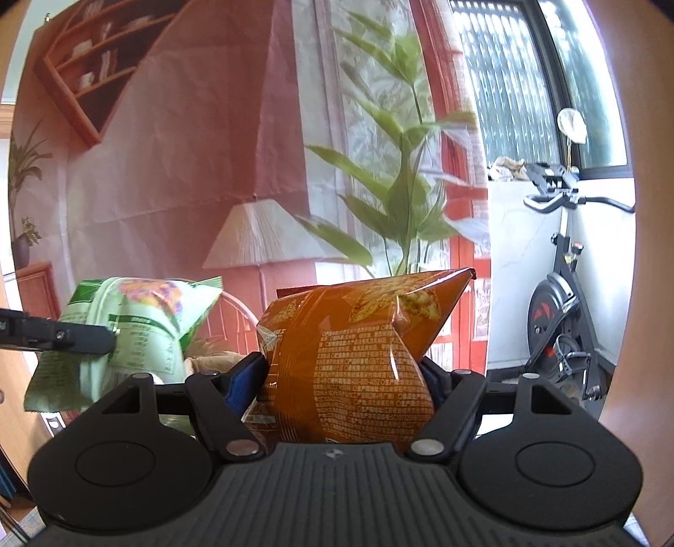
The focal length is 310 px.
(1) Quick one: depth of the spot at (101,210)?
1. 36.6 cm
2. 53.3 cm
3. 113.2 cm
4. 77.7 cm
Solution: 2
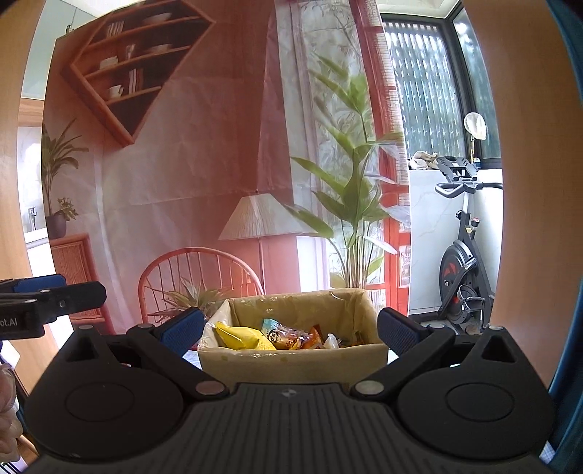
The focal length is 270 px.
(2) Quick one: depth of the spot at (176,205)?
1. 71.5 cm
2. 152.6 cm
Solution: 1
